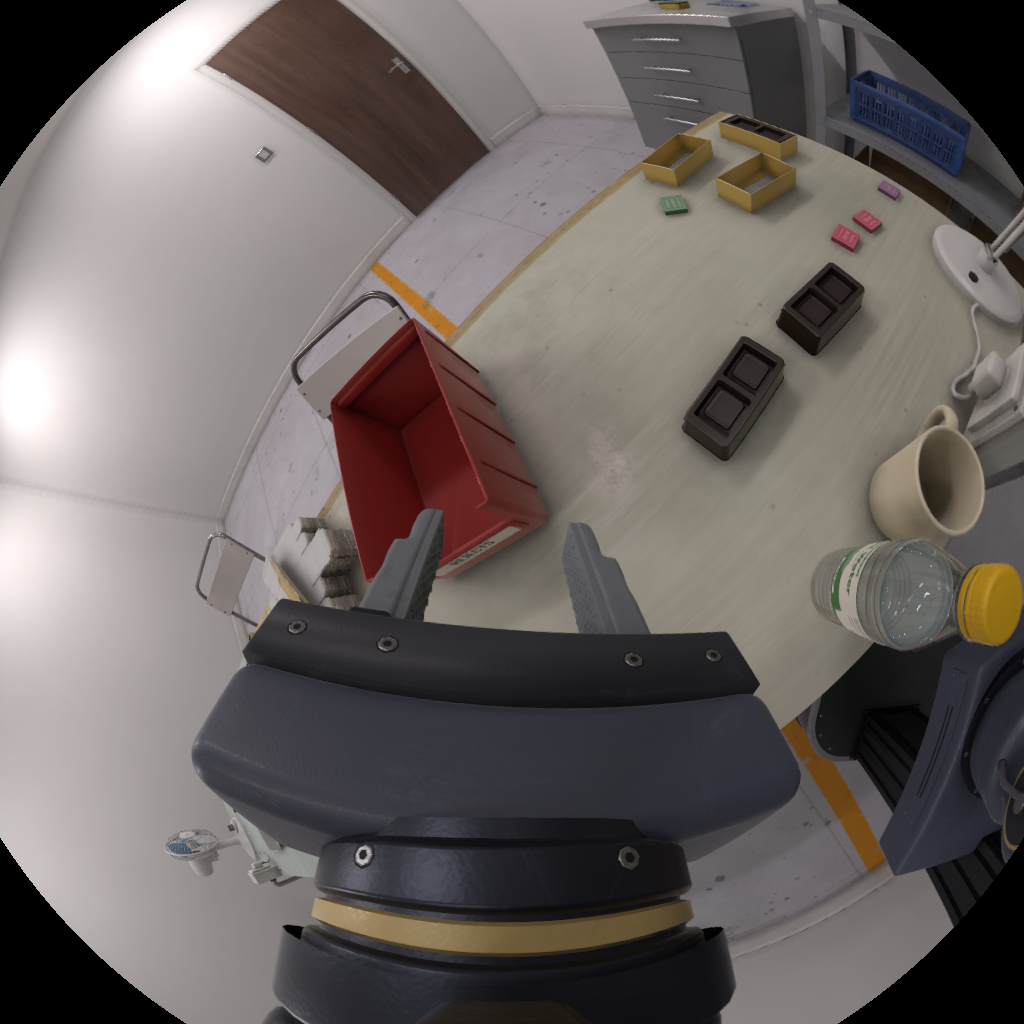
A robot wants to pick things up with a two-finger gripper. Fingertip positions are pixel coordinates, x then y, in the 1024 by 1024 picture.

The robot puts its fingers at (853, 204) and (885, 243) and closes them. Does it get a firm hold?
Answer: Yes

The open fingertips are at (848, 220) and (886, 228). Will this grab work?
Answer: Yes

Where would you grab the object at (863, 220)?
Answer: [[852, 210], [881, 238]]

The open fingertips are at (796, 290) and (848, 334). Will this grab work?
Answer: Yes

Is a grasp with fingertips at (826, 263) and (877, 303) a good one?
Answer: No

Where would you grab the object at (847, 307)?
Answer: [[802, 280], [851, 337]]

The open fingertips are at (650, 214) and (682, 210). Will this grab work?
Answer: No

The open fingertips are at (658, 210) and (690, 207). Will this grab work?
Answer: Yes

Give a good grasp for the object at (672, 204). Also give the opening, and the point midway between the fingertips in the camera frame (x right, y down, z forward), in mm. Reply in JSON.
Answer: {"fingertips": [[654, 209], [692, 204]], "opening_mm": 54, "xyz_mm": [217, -411, 336]}

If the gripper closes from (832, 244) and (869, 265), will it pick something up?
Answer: No

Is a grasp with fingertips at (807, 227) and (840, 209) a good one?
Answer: No

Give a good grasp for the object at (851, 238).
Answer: [[827, 229], [863, 249]]

